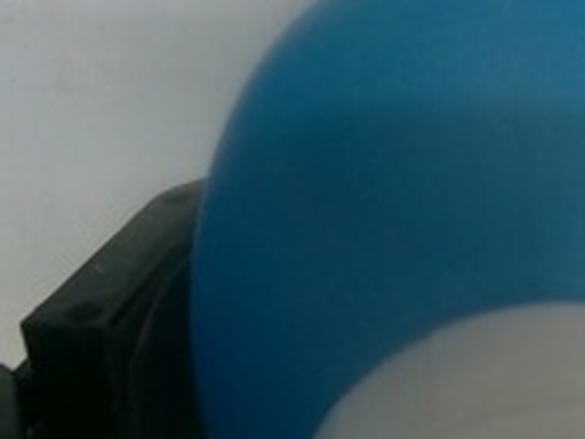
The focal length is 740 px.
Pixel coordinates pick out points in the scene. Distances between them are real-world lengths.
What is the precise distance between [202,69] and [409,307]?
162 mm

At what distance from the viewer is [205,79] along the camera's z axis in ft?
0.713

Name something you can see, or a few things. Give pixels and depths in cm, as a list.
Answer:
- white sheet (66, 15): 21.7 cm

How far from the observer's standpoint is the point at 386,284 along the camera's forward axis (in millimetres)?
68

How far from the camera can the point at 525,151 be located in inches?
2.55

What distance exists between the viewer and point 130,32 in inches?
8.49

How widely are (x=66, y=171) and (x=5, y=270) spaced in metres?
0.039

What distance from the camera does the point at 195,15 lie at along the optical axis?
211mm

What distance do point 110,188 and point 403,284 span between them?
17.9cm

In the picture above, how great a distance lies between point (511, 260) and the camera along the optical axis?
6.4cm

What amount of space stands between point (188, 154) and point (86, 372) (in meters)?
0.156

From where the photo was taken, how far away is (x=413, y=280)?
0.218 feet

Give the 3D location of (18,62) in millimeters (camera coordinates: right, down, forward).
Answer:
(-75, -44, 224)

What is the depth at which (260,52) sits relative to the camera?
0.212 metres

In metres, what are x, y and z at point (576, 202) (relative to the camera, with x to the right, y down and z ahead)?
(0.025, -0.001, 0.063)
